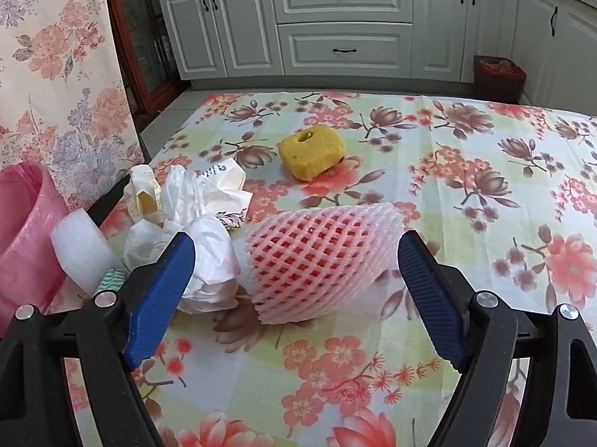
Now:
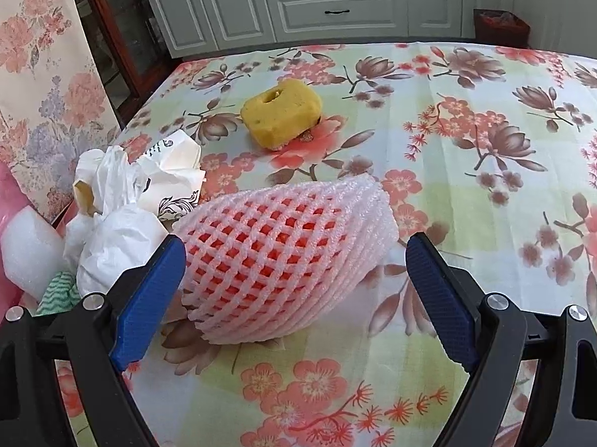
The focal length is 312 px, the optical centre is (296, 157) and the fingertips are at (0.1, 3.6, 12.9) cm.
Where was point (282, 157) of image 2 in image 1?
[312, 187]
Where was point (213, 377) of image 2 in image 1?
[260, 352]
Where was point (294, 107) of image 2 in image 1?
[325, 148]
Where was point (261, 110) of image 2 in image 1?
[298, 148]
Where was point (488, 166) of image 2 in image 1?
[472, 202]
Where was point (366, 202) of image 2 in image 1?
[388, 220]
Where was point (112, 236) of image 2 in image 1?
[198, 237]
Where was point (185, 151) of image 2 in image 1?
[235, 176]
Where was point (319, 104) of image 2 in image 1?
[343, 147]
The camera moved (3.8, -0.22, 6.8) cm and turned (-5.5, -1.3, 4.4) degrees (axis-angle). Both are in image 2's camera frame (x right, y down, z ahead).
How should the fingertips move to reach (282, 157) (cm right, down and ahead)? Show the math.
Same point in image 1: (312, 187)
Lens distortion: small
With the camera's turn undone = (312, 187) rotated by (5.5, 1.3, -4.4) degrees = (320, 155)
Parallax in x = 320 - 282 = 38 px
Pixels from centre = 320 - 296 = 24 px
Depth = (focal length * move right - pixels from centre * move ahead) / parallax = (312 * 3.8 - 24 * 6.8) / 38 = (1185.6 - 163.2) / 38 = 1022.4 / 38 = 26.9 cm
Right of the camera = (x - centre x) * depth / focal length = (282 - 296) * 26.9 / 312 = -1.2 cm
Down from the camera = (y - centre y) * depth / focal length = (157 - 157) * 26.9 / 312 = 0.0 cm
Offset = (right, down, depth) - fingertips = (-1.2, 0.0, 26.9) - (0.1, 3.6, 12.9) = (-1.3, -3.6, 14.0) cm
Between the fingers? no
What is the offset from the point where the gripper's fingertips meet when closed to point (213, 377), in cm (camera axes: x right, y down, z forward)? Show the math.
Same point in image 1: (260, 352)
Lens distortion: too large to triangulate
Depth: about 14.9 cm
Right of the camera: about -5.0 cm
Down from the camera: about 13.3 cm
Offset = (right, down, depth) - fingertips = (-5.0, 13.3, 14.9) - (0.1, 3.6, 12.9) = (-5.1, 9.7, 2.0) cm
Between the fingers? no
